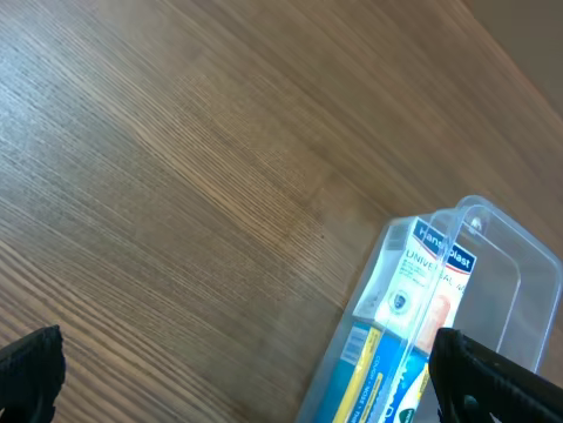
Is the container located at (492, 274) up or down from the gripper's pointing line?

In the end effector's frame, pointing straight at the container located at (492, 274) requires the gripper to move down.

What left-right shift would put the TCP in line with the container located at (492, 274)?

Compared with the fingertips, the container located at (492, 274) sits off to the side by 26.4 centimetres right.

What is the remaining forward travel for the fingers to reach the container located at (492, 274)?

Along the gripper's pointing direction, the container located at (492, 274) lies ahead of the fingertips by 27.1 centimetres.

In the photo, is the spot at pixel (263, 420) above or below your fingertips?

In the photo, the spot at pixel (263, 420) is below the fingertips.

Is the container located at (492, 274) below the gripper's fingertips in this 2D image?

No.

